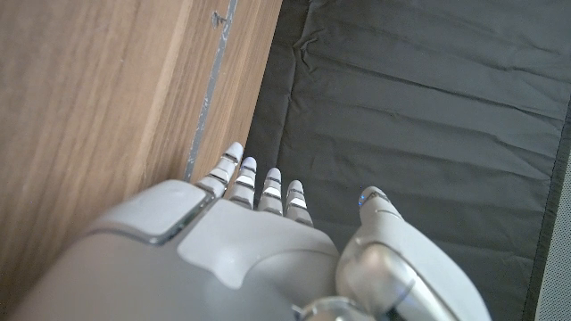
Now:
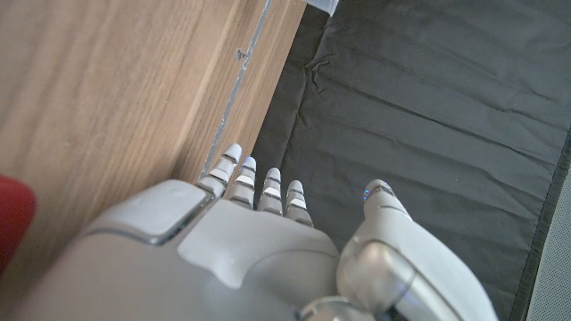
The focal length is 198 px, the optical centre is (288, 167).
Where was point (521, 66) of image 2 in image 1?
[519, 20]
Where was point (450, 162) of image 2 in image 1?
[454, 130]
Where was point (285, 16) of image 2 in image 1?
out of view
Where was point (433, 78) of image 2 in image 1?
[428, 43]
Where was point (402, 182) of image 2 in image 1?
[408, 157]
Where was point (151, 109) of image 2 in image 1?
[99, 65]
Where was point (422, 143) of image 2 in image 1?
[424, 113]
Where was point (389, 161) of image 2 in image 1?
[391, 137]
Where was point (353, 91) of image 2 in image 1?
[346, 66]
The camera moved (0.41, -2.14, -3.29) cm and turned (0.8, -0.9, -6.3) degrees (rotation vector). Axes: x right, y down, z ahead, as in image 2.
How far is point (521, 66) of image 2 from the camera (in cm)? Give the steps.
In image 1: (519, 20)
Lens distortion: small, but non-square pixels can throw off triangulation
Depth ≈ 55.1 cm
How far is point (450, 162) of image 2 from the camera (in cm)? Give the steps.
In image 1: (454, 130)
Lens distortion: small
With the camera's turn undone = (454, 130) rotated by (-0.8, 0.9, 6.3) degrees = (462, 151)
Parallax in x = 462 - 450 = 12 px
Pixels from centre = 462 - 288 = 174 px
Depth = (focal length × move right - pixels from centre × move ahead) / parallax = (198 × 0.41 - 174 × (-3.29)) / 12 = (81.18 - (-572.46)) / 12 = 653.64 / 12 = 54.5 cm
